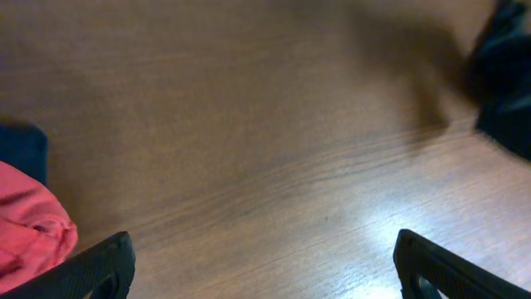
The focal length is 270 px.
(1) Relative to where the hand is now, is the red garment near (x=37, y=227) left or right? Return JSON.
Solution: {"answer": "left"}
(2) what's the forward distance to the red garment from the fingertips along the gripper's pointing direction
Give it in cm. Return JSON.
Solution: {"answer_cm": 8.5}
